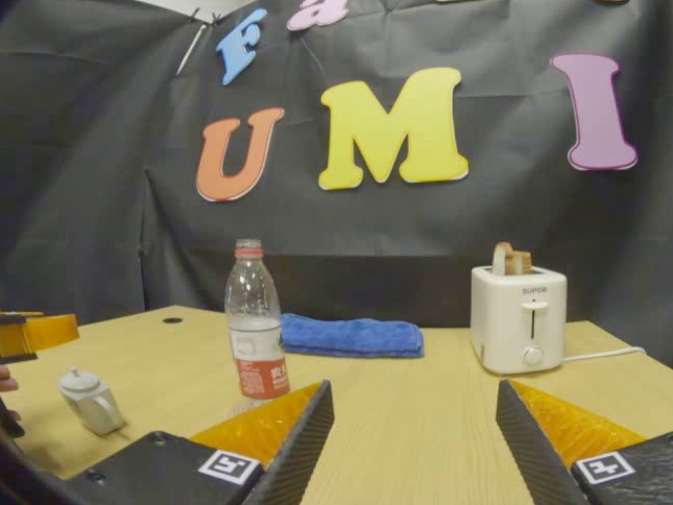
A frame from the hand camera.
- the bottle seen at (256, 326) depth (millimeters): 316
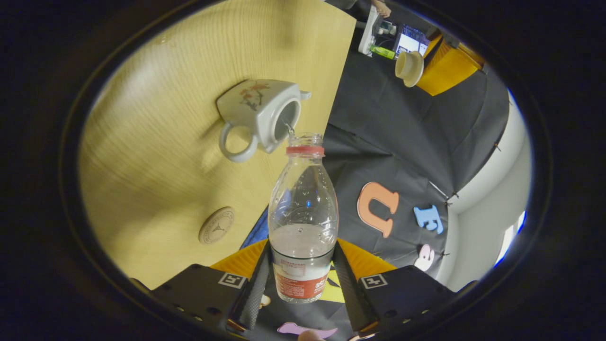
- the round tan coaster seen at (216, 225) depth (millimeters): 276
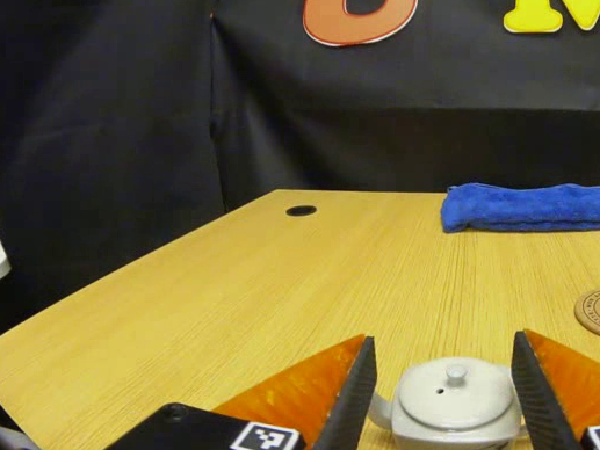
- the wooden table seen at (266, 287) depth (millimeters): 386
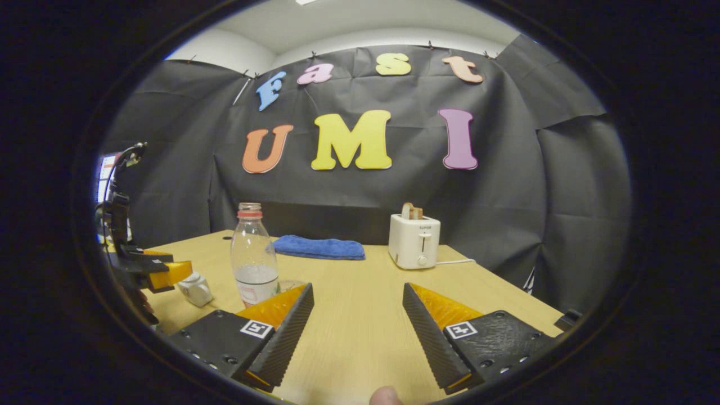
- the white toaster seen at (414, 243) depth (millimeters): 471
